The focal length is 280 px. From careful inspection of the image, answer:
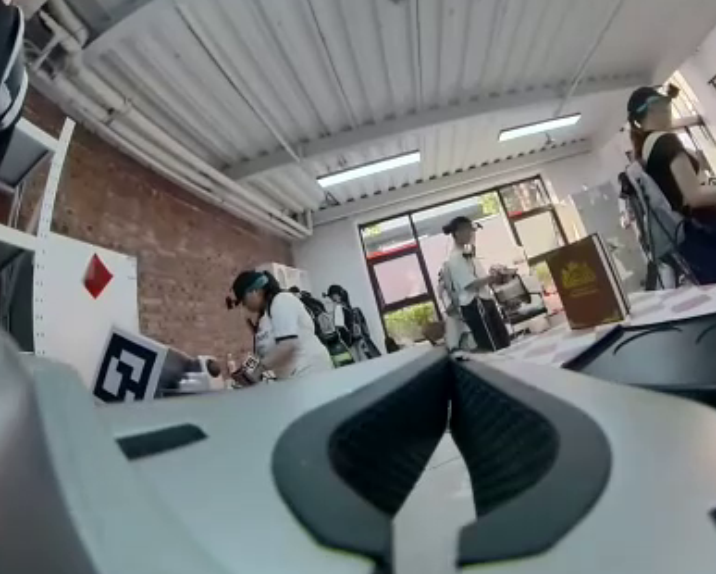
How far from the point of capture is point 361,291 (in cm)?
461.6

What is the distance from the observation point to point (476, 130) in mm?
2980

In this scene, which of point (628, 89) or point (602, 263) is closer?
point (602, 263)

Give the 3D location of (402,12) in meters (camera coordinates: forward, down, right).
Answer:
(1.362, -1.909, 0.172)

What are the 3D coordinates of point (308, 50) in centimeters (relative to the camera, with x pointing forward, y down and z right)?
(168.8, -170.7, -50.7)

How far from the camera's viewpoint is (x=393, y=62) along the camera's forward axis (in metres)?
1.85

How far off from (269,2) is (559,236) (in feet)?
15.17

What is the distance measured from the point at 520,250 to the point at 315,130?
131.68 inches

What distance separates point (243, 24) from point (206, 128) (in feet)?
3.96

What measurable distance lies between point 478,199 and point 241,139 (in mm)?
3426

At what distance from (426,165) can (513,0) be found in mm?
2653

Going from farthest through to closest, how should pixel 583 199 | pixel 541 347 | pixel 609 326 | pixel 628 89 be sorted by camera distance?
1. pixel 583 199
2. pixel 628 89
3. pixel 541 347
4. pixel 609 326

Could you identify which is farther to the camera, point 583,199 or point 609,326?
point 583,199

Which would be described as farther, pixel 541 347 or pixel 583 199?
pixel 583 199

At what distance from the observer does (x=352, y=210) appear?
14.861 feet

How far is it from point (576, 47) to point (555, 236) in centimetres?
284.8

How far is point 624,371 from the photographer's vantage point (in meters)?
0.20

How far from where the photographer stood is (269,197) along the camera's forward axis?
4.00m

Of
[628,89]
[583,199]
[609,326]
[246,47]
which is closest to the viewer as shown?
[609,326]

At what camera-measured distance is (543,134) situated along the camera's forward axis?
3.20 meters

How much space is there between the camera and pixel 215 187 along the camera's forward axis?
278.9 cm

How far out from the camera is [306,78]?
1969 millimetres

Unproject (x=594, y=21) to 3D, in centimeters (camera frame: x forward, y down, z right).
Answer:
(115.1, -239.3, 205.8)
